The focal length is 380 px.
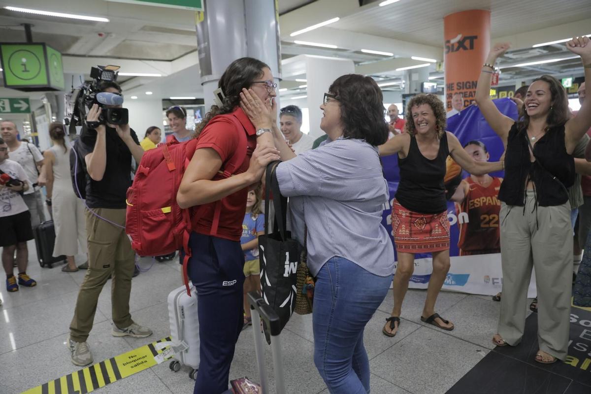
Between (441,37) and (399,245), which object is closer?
(399,245)

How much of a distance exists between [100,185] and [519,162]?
2.66m

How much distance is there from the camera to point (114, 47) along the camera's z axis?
9609 millimetres

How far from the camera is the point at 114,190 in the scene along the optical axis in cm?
248

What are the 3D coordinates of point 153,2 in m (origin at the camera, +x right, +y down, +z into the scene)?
(-1.13, -1.55, 3.00)

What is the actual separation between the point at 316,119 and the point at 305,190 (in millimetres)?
6498

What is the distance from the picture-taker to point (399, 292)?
2846 millimetres

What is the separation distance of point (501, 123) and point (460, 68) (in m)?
5.62

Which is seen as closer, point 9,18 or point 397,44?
point 9,18

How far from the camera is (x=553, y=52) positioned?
1270cm

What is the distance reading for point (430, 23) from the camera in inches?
357

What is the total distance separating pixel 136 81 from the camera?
44.1 ft

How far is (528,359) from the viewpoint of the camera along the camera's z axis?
236cm

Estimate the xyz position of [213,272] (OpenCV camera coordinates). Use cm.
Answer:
(-32, 29, 146)

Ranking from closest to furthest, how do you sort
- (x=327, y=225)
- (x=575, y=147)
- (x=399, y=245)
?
(x=327, y=225)
(x=575, y=147)
(x=399, y=245)

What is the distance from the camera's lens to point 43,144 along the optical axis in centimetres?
1242

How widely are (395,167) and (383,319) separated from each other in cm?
138

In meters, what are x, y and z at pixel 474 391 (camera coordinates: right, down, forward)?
(0.99, 1.08, 2.09)

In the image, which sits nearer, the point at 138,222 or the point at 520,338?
the point at 138,222

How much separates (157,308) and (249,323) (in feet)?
3.34

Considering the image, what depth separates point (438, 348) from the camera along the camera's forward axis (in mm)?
2551

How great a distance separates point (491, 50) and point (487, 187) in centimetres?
132

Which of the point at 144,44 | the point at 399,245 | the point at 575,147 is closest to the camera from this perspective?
the point at 575,147
